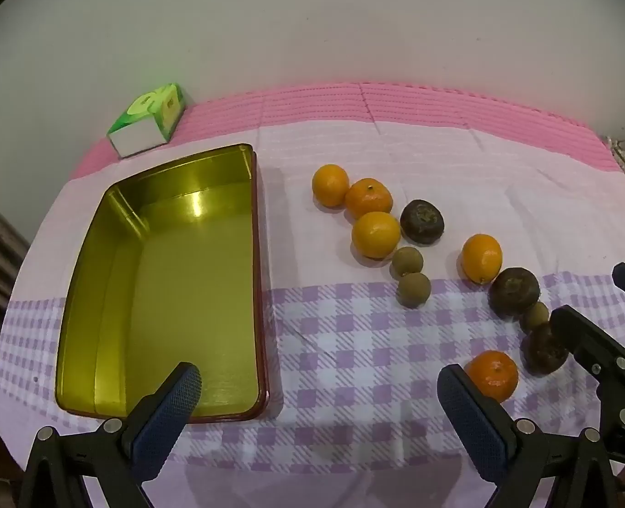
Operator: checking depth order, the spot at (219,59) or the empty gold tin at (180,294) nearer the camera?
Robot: Should be the empty gold tin at (180,294).
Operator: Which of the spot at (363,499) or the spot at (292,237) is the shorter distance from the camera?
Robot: The spot at (363,499), it seems.
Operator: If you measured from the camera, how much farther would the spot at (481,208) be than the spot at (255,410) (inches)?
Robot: Estimated 4.9 inches.
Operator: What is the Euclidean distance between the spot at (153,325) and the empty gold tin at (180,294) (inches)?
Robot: It comes to 1.4 inches.
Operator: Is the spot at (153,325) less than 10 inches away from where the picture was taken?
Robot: yes
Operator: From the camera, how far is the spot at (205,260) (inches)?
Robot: Roughly 9.1 inches from the viewpoint.
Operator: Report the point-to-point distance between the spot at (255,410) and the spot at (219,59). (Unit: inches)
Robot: Estimated: 19.3 inches.
